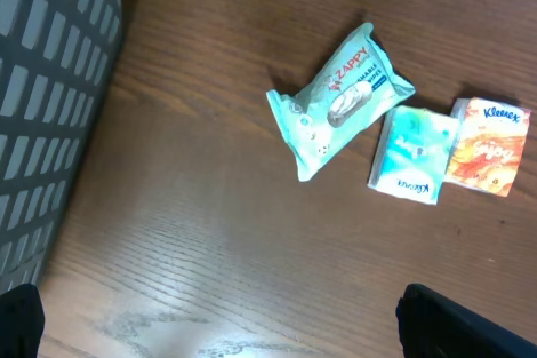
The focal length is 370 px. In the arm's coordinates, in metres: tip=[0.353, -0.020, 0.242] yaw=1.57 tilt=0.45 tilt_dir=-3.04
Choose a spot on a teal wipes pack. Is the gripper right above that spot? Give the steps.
Teal wipes pack: pixel (357, 88)
Where the gripper would land: (228, 209)
Offset right in the picture ≈ 0.102 m
Offset up in the picture ≈ 0.102 m
Picture right, in the arm's axes = (cos(yaw), sin(yaw)) = (cos(1.57), sin(1.57)) = (0.001, 1.000)
Picture up, in the arm's axes = (-sin(yaw), cos(yaw)) = (-1.000, 0.001)
Move = offset right × picture right + offset up × picture up = 0.102 × (0.001, 1.000) + 0.102 × (-1.000, 0.001) = (-0.102, 0.102) m
Target = tip + move = (0.353, -0.020) + (-0.102, 0.102) = (0.251, 0.082) m
Length of the move = √((-0.102)² + 0.102²) = 0.144 m
Lined up (within 0.02 m)? 0.144 ≥ 0.02, so no
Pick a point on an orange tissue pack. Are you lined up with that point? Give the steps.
Orange tissue pack: pixel (494, 121)
Where the gripper would land: (228, 209)
Offset right in the picture ≈ 0.213 m
Offset up in the picture ≈ 0.077 m
Picture right, in the arm's axes = (cos(yaw), sin(yaw)) = (cos(1.57), sin(1.57)) = (0.001, 1.000)
Picture up, in the arm's axes = (-sin(yaw), cos(yaw)) = (-1.000, 0.001)
Move = offset right × picture right + offset up × picture up = 0.213 × (0.001, 1.000) + 0.077 × (-1.000, 0.001) = (-0.077, 0.213) m
Target = tip + move = (0.353, -0.020) + (-0.077, 0.213) = (0.276, 0.193) m
Length of the move = √((-0.077)² + 0.213²) = 0.226 m
Lined up (within 0.02 m)? 0.226 ≥ 0.02, so no
